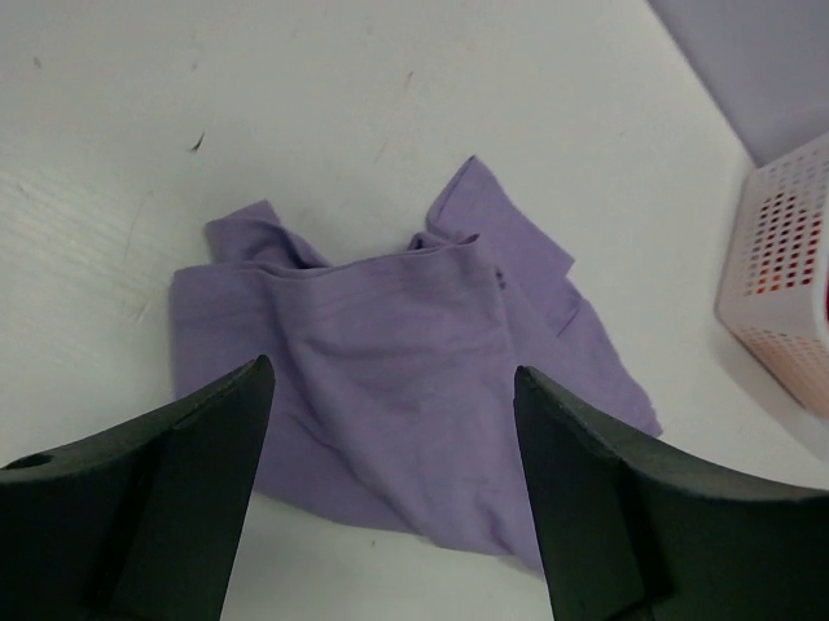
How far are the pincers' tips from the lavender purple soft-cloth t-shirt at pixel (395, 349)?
That's about 5.1 inches.
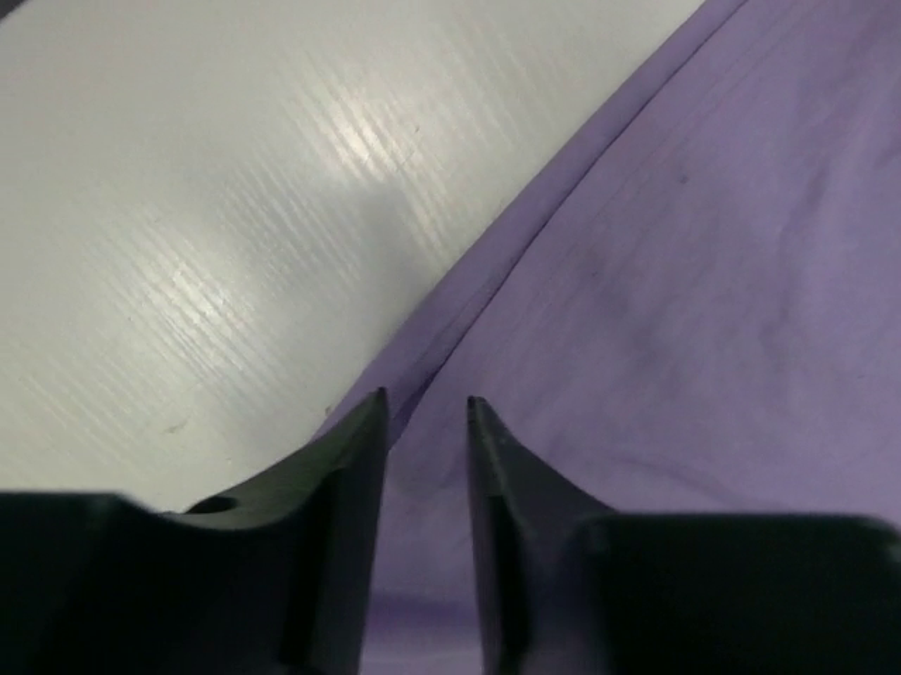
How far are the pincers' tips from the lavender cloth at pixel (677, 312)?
That's about 4.4 inches.
